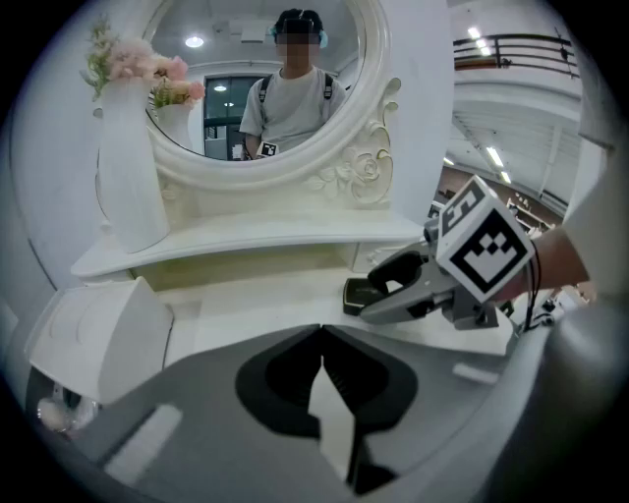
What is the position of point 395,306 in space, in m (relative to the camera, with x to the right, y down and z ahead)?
(0.082, 0.058, 0.142)

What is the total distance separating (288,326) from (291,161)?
0.26 meters

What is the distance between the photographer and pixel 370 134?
252mm

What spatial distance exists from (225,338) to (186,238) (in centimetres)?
15.4

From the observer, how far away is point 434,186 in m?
0.47

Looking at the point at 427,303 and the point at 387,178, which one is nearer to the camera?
the point at 427,303

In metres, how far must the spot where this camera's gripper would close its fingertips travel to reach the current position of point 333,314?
0.10

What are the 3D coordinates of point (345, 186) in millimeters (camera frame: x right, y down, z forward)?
(59, -143, 304)

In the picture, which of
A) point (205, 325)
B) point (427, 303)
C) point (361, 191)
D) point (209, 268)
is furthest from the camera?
point (361, 191)

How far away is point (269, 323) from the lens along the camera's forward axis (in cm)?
18.5

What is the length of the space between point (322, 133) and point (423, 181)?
1.345 feet

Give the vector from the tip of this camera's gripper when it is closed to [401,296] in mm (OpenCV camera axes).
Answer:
(82, -5, 35)

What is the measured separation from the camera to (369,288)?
231mm

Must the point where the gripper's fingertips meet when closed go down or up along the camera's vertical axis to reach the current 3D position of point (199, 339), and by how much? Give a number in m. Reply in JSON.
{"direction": "down", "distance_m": 0.061}

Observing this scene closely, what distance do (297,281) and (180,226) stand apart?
233 millimetres

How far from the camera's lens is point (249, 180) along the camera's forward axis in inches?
8.98

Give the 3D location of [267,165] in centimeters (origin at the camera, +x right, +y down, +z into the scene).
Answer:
(-8.6, -14.7, 22.5)

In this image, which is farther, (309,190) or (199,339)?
(309,190)

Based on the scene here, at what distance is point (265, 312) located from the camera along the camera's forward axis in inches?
7.82

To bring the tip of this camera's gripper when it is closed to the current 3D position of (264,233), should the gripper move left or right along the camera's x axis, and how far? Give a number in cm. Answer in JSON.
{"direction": "left", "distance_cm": 8.6}

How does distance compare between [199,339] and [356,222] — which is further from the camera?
[356,222]

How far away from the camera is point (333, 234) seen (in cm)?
22.3

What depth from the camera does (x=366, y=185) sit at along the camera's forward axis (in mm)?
314

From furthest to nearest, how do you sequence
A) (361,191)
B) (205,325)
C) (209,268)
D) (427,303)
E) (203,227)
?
(361,191)
(209,268)
(203,227)
(205,325)
(427,303)

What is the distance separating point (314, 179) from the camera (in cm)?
27.8

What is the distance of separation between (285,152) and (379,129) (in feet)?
0.69

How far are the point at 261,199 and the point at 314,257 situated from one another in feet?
0.52
